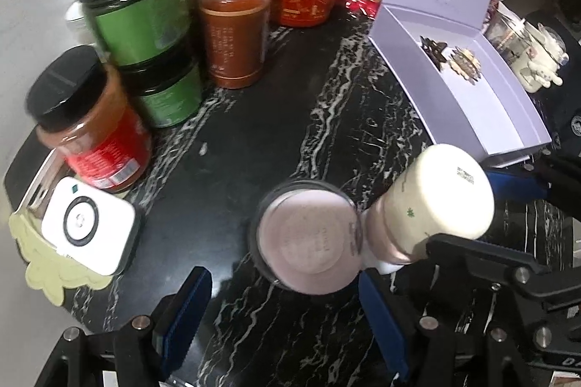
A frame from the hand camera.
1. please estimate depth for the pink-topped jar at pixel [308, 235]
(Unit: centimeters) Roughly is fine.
13
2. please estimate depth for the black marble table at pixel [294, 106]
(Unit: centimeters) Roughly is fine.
24
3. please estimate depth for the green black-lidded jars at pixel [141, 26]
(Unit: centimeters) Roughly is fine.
11
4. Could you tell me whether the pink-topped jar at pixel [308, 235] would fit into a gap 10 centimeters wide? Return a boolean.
True
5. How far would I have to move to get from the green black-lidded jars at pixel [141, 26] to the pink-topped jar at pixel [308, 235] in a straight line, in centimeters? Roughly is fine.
16
